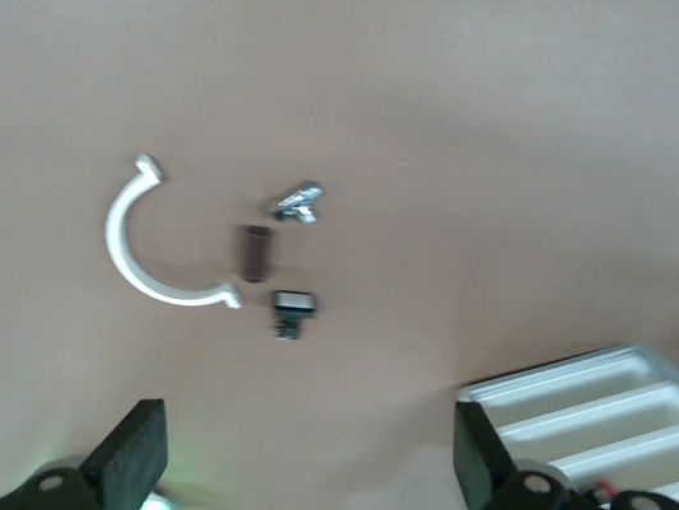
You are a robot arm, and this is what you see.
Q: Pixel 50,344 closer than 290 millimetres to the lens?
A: nope
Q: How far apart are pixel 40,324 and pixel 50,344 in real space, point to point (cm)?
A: ~2.8 centimetres
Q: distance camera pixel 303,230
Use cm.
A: Estimated at 58.2 centimetres.
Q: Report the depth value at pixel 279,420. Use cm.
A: Depth: 69.7 centimetres.
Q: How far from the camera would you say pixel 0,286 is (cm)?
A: It's about 55.6 centimetres away.
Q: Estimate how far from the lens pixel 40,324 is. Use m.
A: Looks like 0.583 metres.
